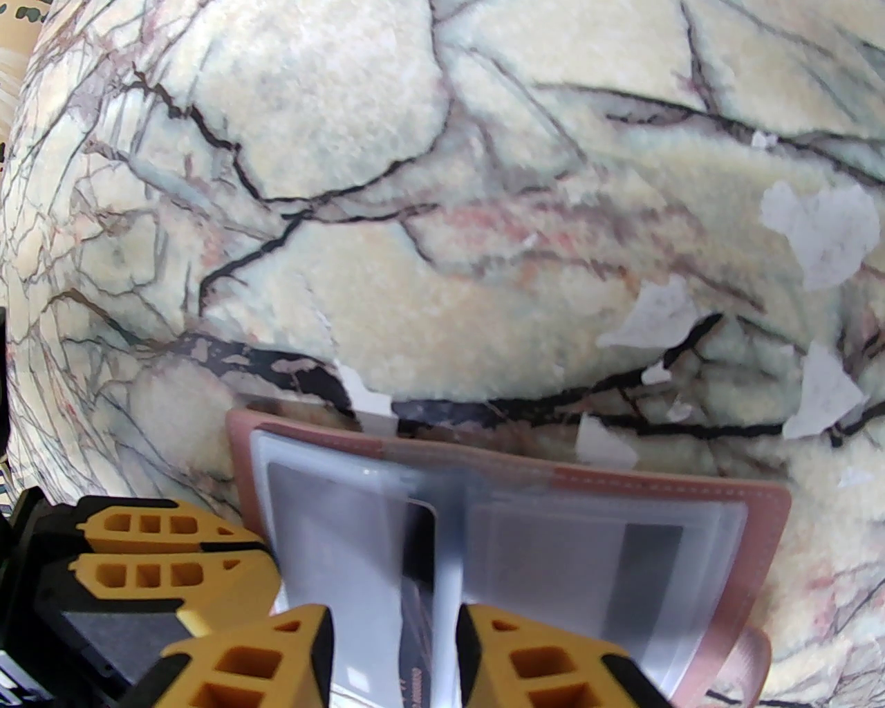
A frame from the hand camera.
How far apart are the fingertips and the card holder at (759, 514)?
about 82 mm
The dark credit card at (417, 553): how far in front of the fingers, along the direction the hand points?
about 21 mm
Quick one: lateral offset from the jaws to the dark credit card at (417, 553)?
right: 2 mm
